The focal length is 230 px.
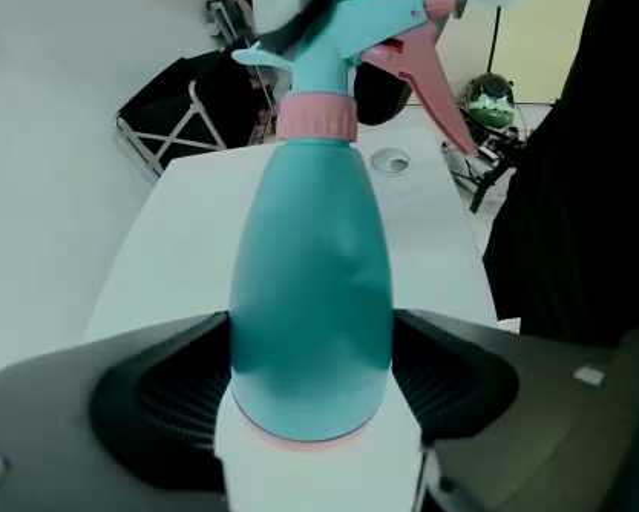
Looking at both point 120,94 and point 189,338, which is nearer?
point 189,338

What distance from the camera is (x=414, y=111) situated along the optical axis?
5.121ft

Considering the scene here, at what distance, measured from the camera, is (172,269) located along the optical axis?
0.346 m

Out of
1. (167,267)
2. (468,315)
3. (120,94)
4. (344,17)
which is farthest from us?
(120,94)

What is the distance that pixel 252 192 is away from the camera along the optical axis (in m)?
0.385

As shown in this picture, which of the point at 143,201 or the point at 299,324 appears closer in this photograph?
the point at 299,324

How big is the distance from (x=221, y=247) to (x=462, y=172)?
1.229 metres

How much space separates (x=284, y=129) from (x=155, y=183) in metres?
1.422

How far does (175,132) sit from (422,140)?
3.391 feet

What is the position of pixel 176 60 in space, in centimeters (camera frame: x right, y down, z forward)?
(-95.0, -122.3, 100.4)

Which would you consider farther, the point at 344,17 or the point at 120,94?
the point at 120,94

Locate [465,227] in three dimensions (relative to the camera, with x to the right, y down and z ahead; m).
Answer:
(0.198, -0.031, 0.285)

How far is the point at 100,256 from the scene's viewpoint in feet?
2.716

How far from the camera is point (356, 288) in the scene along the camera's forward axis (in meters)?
0.071

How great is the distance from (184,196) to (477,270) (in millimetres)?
513

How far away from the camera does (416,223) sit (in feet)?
0.991

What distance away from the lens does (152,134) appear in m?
0.847

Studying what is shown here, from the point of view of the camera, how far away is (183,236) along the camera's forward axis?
0.371 m

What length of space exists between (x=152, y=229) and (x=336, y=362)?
0.469 m

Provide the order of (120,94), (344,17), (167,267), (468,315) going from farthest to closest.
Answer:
(120,94)
(167,267)
(468,315)
(344,17)

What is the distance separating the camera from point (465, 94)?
4.738ft

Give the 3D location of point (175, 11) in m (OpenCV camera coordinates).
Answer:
(-1.051, -1.665, 0.880)

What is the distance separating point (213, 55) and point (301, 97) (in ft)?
5.622
